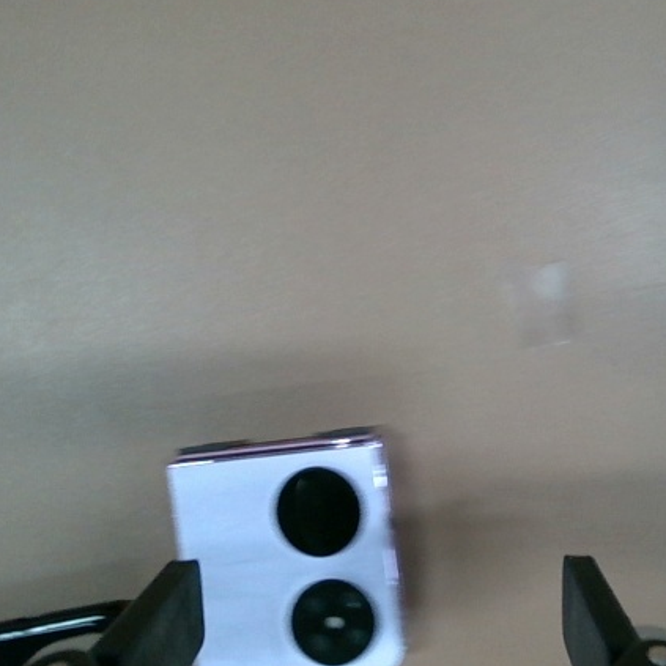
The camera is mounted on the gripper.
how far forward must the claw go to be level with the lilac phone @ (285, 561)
48 mm.
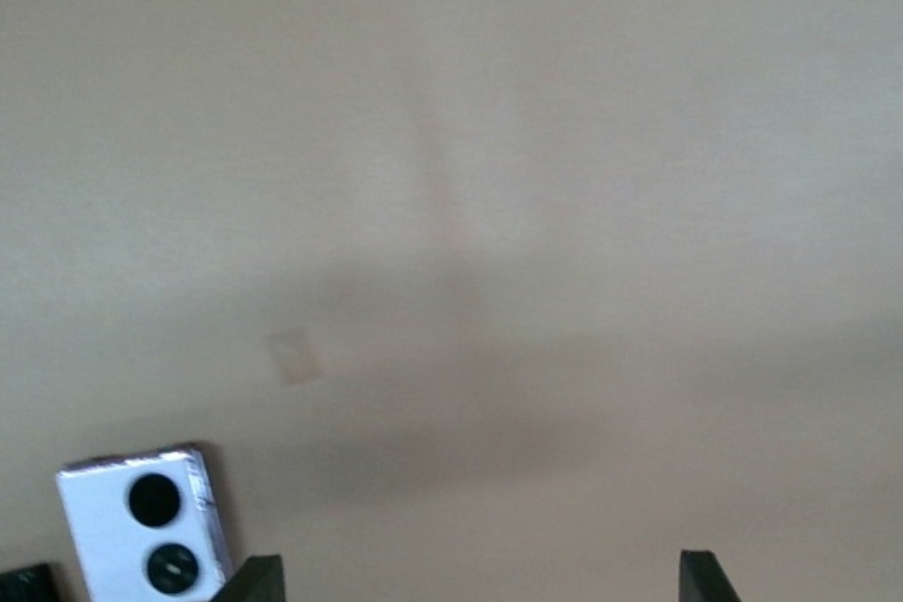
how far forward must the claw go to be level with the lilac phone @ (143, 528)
193 mm.
